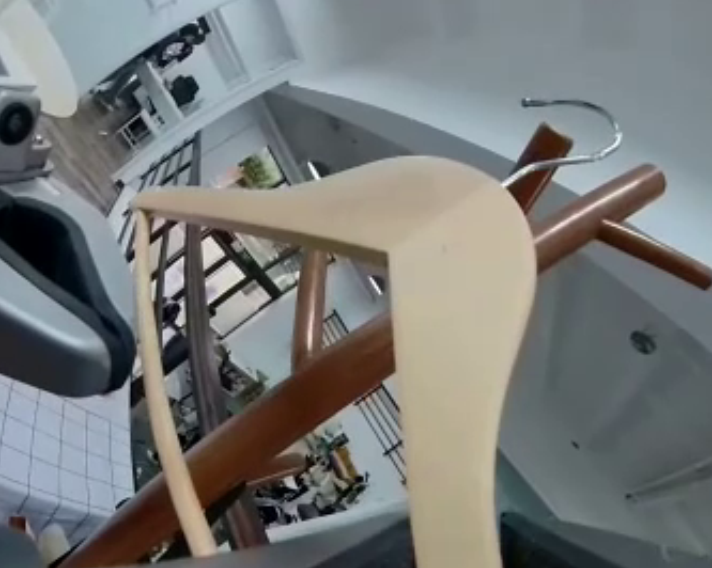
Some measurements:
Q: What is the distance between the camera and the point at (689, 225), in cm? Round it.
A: 57 centimeters
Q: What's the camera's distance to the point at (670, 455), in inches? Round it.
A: 81 inches
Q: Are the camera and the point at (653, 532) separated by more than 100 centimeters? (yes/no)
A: yes
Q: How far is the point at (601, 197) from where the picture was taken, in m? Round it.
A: 0.18 meters
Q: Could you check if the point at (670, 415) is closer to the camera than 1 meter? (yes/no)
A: no
